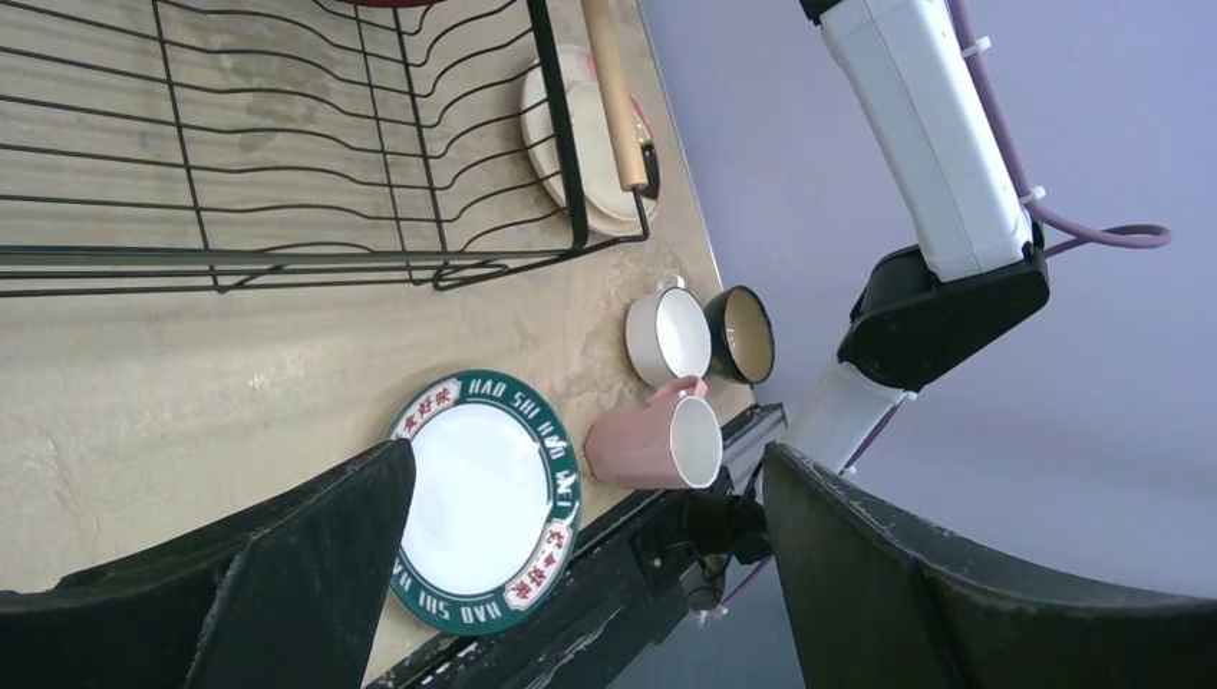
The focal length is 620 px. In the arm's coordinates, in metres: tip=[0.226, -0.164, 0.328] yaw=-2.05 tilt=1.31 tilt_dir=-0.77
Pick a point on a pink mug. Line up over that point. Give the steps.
Pink mug: pixel (652, 448)
Where the gripper would land: (186, 513)
Error right in the image ~ 0.315 m
Error up in the image ~ 0.071 m
Image right, in the arm's axes = (cos(yaw), sin(yaw)) = (cos(-2.05), sin(-2.05)) = (-0.461, -0.887)
Image up, in the arm's axes = (-sin(yaw), cos(yaw)) = (0.887, -0.461)
Move = error right * image right + error up * image up = 0.315 * (-0.461, -0.887) + 0.071 * (0.887, -0.461) = (-0.082, -0.312) m
Target = tip + move = (0.226, -0.164) + (-0.082, -0.312) = (0.144, -0.476) m
Distance to move = sqrt((-0.082)**2 + (-0.312)**2) = 0.323 m
Lined up before the move (within 0.02 m)? 0.323 >= 0.02, so no
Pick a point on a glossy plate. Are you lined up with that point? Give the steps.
Glossy plate: pixel (488, 538)
Where the gripper would land: (186, 513)
Error right in the image ~ 0.211 m
Error up in the image ~ -0.005 m
Image right, in the arm's axes = (cos(yaw), sin(yaw)) = (cos(-2.05), sin(-2.05)) = (-0.461, -0.887)
Image up, in the arm's axes = (-sin(yaw), cos(yaw)) = (0.887, -0.461)
Move = error right * image right + error up * image up = 0.211 * (-0.461, -0.887) + (-0.005) * (0.887, -0.461) = (-0.102, -0.185) m
Target = tip + move = (0.226, -0.164) + (-0.102, -0.185) = (0.124, -0.349) m
Distance to move = sqrt((-0.102)**2 + (-0.185)**2) = 0.211 m
Lined up (within 0.02 m)? 0.211 >= 0.02, so no
